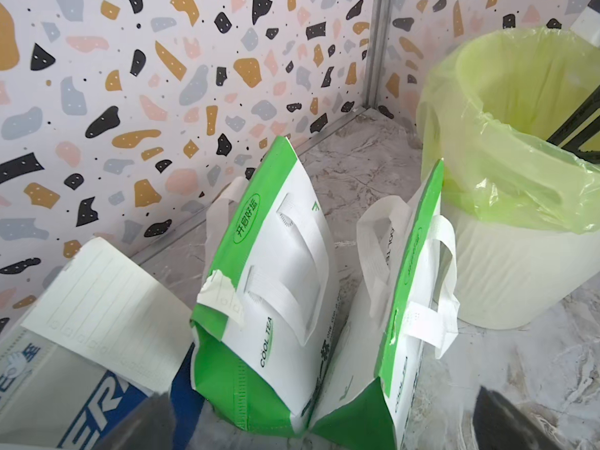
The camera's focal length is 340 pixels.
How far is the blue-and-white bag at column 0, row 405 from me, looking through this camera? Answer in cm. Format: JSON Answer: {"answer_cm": 22.4}
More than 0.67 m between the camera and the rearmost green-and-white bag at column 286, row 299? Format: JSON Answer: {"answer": false}
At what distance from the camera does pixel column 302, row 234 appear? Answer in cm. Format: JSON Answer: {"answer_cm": 35.5}
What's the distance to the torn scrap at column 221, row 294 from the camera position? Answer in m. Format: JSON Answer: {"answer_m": 0.241}
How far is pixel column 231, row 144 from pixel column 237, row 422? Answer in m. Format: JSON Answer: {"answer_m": 0.420}
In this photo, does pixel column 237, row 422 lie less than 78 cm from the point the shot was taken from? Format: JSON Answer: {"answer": true}
